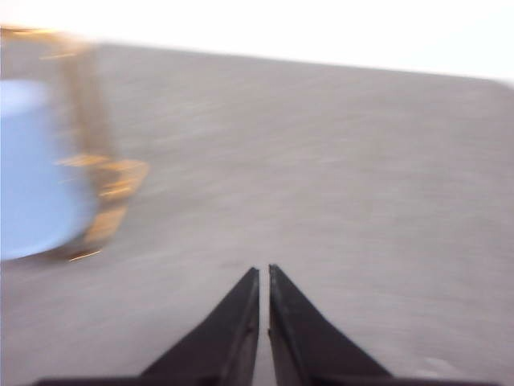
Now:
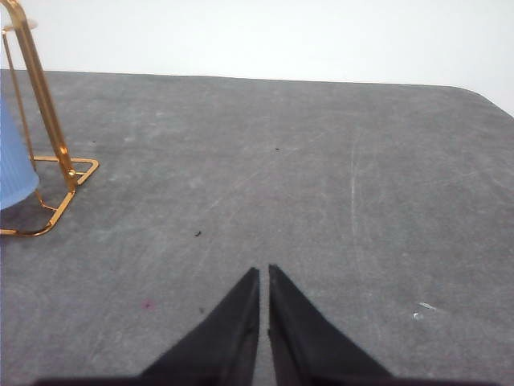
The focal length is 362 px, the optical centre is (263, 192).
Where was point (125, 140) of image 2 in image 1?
[169, 139]
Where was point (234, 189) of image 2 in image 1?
[269, 209]
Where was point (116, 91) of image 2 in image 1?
[160, 73]
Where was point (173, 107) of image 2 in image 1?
[214, 98]
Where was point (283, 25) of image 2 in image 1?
[334, 7]
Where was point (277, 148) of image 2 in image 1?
[315, 158]
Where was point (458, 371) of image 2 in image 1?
out of view
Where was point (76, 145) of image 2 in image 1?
[124, 144]
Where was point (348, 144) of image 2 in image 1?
[388, 157]
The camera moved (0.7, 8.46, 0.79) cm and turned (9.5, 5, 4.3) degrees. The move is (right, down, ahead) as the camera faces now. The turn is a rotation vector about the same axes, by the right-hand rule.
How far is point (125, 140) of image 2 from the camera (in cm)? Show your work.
Same point in image 1: (169, 139)
Lens distortion: small
Corrected for the turn = (169, 139) rotated by (-9.5, -5, -4.3) degrees = (134, 207)
Parallax in y = 207 - 140 = 67 px
Pixels from centre = 207 - 192 = 15 px
Depth = (focal length * move down - pixels from centre * move ahead) / parallax = (362 * 8.46 - 15 * 0.79) / 67 = (3062.52 - 11.85) / 67 = 3050.67 / 67 = 45.5 cm
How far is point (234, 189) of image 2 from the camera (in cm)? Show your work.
Same point in image 1: (269, 209)
Lens distortion: small
Corrected for the turn = (269, 209) rotated by (-9.5, -5, -4.3) degrees = (241, 271)
Parallax in y = 271 - 189 = 82 px
Pixels from centre = 271 - 192 = 79 px
Depth = (focal length * move down - pixels from centre * move ahead) / parallax = (362 * 8.46 - 79 * 0.79) / 82 = (3062.52 - 62.41) / 82 = 3000.11 / 82 = 36.6 cm
